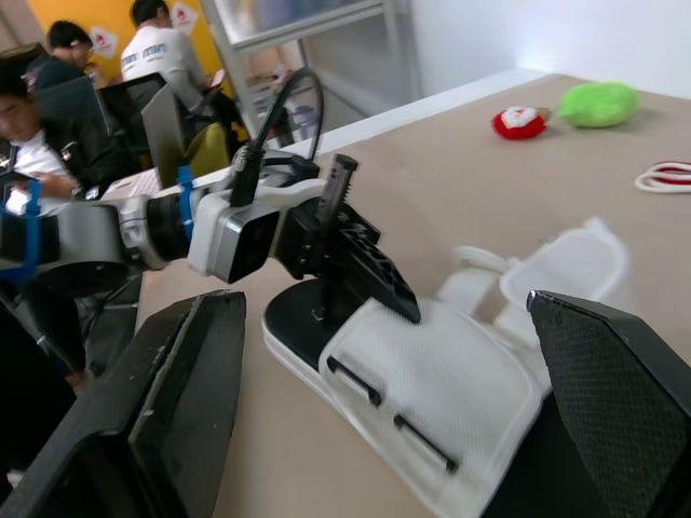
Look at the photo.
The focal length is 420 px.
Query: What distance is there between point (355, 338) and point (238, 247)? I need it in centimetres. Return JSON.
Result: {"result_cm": 8.1}
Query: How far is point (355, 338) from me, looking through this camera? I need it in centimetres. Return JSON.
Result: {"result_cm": 22.8}
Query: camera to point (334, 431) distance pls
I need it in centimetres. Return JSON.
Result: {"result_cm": 28.8}
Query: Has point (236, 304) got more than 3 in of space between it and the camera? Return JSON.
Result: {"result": true}
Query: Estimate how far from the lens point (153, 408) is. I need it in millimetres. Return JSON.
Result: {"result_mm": 58}
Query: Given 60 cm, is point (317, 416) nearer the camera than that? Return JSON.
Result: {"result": true}
